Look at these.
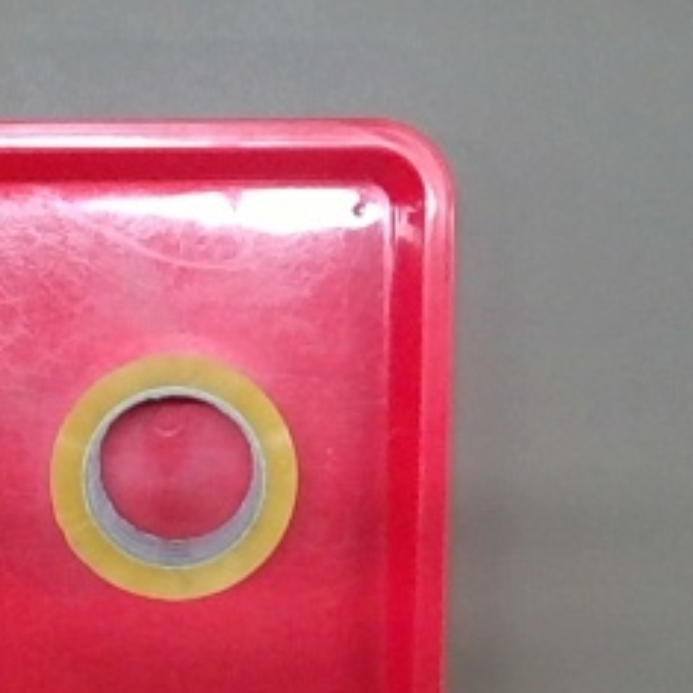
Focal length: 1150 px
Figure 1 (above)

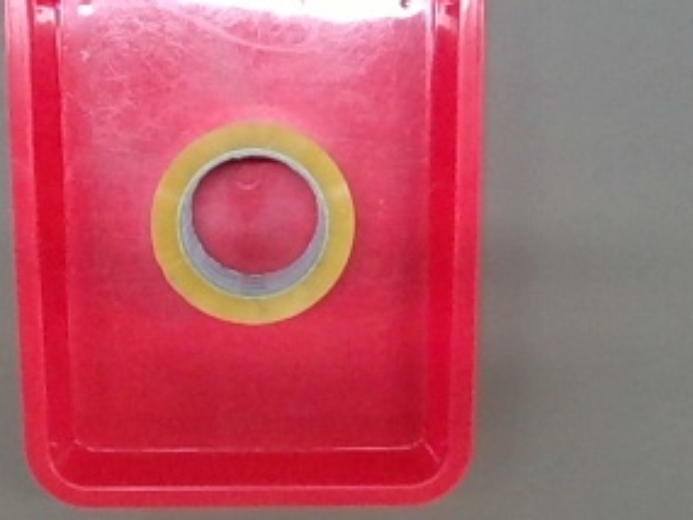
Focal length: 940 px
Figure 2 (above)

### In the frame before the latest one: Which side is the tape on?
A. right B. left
B. left

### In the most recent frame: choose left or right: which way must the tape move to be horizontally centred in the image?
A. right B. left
A. right

